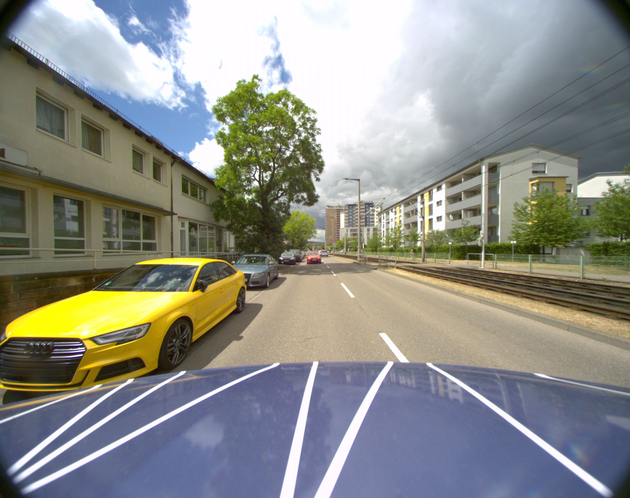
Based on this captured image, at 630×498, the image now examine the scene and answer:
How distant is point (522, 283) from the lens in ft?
34.4

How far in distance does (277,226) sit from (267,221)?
933 millimetres

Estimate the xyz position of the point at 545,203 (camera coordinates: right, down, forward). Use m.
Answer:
(23.63, -4.92, 22.84)

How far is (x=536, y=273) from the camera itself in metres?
13.3

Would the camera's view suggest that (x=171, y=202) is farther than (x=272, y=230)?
No

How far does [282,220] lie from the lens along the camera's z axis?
17.4 m

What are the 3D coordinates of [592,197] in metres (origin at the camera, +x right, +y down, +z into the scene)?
(40.33, -7.88, 32.26)

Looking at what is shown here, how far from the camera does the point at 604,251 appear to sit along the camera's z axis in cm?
1725

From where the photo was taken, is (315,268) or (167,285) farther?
(315,268)

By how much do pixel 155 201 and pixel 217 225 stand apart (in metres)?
7.89

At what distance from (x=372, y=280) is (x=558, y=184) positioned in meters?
33.7

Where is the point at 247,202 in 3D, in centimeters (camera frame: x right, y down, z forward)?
(-620, -438, 2002)

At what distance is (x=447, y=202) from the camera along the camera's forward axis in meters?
37.4

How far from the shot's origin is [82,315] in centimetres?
282

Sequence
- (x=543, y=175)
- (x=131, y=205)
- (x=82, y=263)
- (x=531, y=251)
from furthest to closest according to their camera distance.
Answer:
(x=543, y=175) → (x=531, y=251) → (x=131, y=205) → (x=82, y=263)

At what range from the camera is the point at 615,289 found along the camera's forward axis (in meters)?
8.39

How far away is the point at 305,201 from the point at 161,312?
20505 mm

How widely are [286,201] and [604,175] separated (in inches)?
1752

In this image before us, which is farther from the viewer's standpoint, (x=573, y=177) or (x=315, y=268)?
(x=573, y=177)

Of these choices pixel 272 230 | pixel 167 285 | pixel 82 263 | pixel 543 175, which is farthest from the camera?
pixel 543 175

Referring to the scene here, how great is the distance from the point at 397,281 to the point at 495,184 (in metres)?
29.7

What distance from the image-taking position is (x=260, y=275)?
8688mm

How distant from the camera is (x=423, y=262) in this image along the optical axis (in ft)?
84.4
